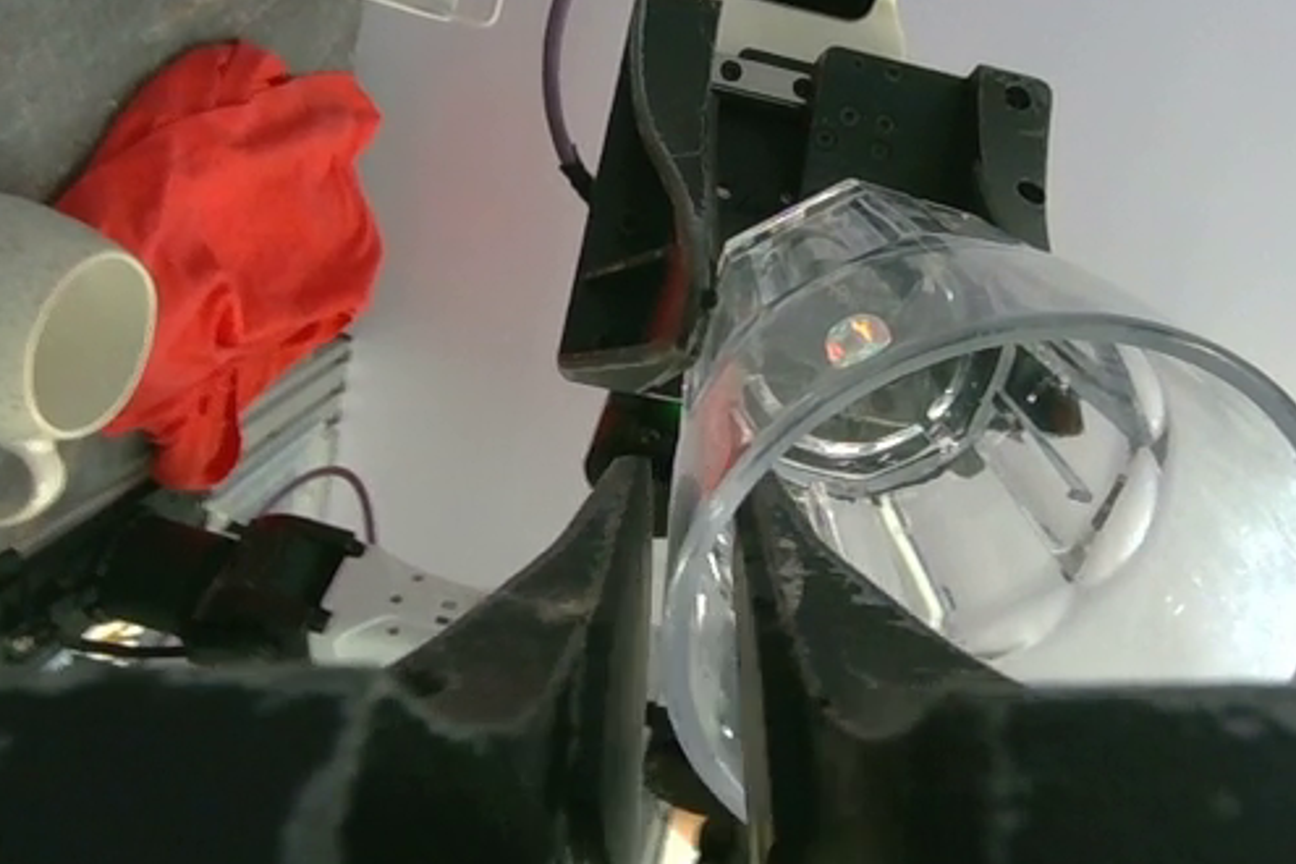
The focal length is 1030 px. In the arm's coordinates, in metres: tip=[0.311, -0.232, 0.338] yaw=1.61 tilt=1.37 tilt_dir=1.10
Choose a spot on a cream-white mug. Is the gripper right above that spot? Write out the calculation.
Cream-white mug: at (35, 310)
Going straight down, the gripper lands at: (688, 452)
Gap right in the picture ≈ 0.011 m (measured parallel to the ground, though from here the point appears left of the landing spot)
Gap up in the picture ≈ -0.209 m (measured parallel to the ground, though from here the point appears above the landing spot)
Picture right, in the arm's axes = (cos(yaw), sin(yaw)) = (cos(1.61), sin(1.61)) = (-0.039, 0.999)
Picture up, in the arm's axes = (-sin(yaw), cos(yaw)) = (-0.999, -0.039)
Move = gap right * picture right + gap up * picture up = 0.011 * (-0.039, 0.999) + (-0.209) * (-0.999, -0.039) = (0.208, 0.019) m
New position = tip + move = (0.311, -0.232) + (0.208, 0.019) = (0.519, -0.213) m
Length of the move = sqrt(0.208^2 + 0.019^2) = 0.209 m
Lined up (within 0.02 m)? 0.209 >= 0.02, so no
